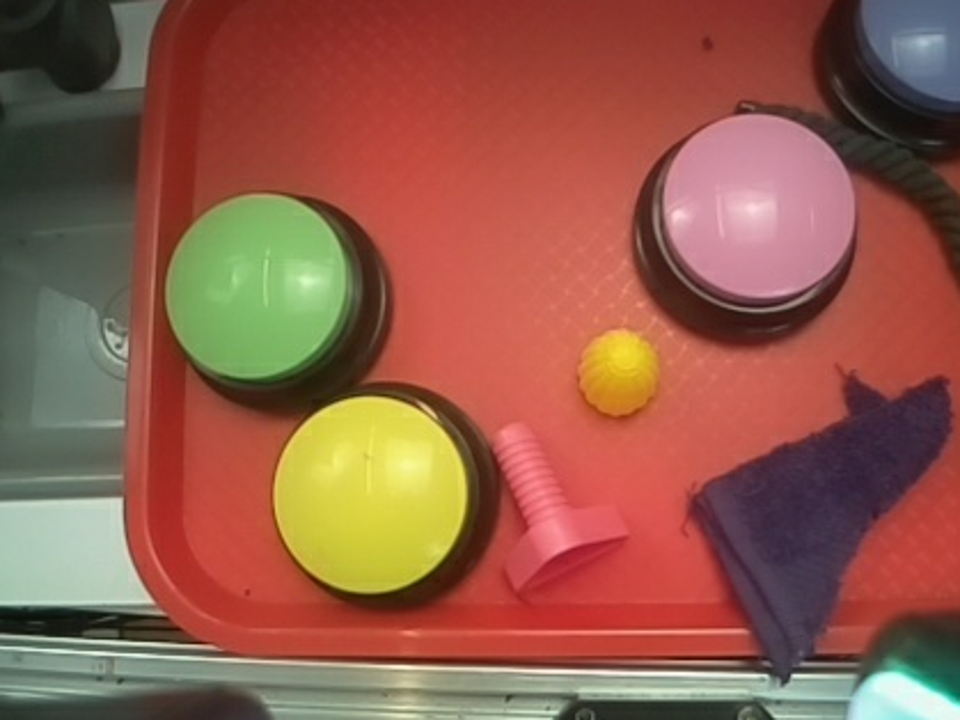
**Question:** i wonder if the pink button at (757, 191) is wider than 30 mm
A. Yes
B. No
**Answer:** A. Yes

